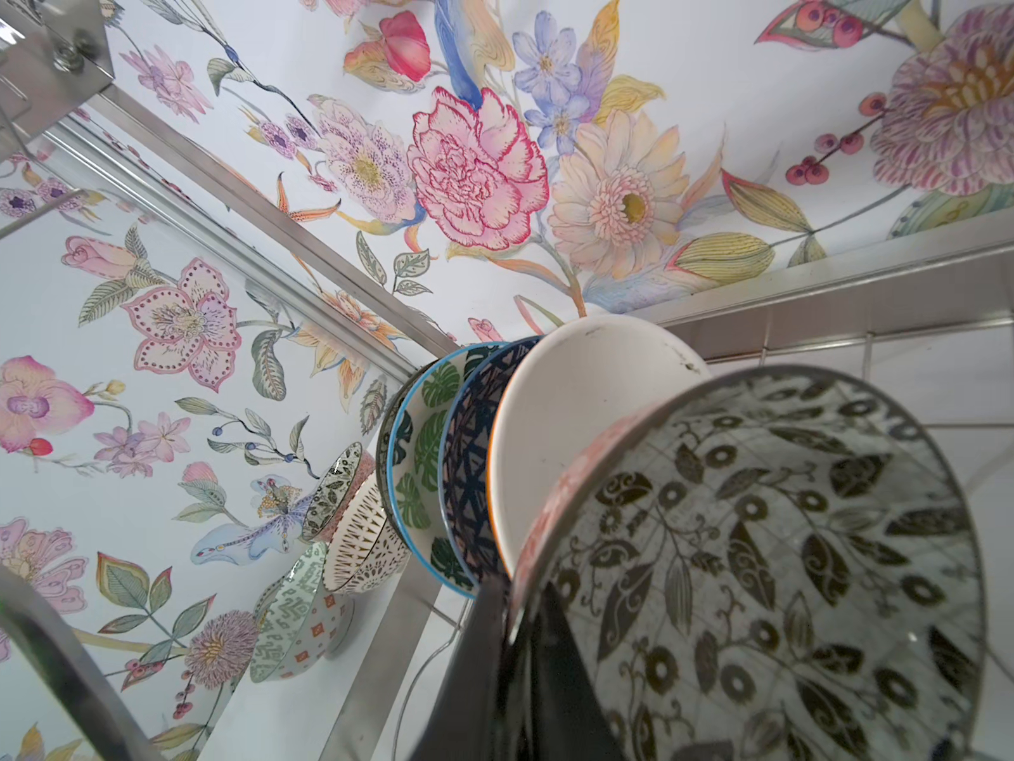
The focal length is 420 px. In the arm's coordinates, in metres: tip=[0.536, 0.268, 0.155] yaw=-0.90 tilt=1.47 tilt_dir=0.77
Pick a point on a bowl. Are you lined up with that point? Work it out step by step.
Bowl: pixel (611, 363)
Going straight down, the gripper lands at: (610, 659)
Gap right in the image ≈ 0.027 m
Gap up in the image ≈ 0.091 m
Image right, in the arm's axes = (cos(yaw), sin(yaw)) = (cos(-0.90), sin(-0.90)) = (0.622, -0.783)
Image up, in the arm's axes = (-sin(yaw), cos(yaw)) = (0.783, 0.622)
Move = gap right × image right + gap up × image up = 0.027 × (0.622, -0.783) + 0.091 × (0.783, 0.622) = (0.088, 0.035) m
Target = tip + move = (0.536, 0.268) + (0.088, 0.035) = (0.624, 0.303) m
Distance to move = √(0.088² + 0.035²) = 0.095 m
Lined up (within 0.02 m)? 0.095 ≥ 0.02, so no
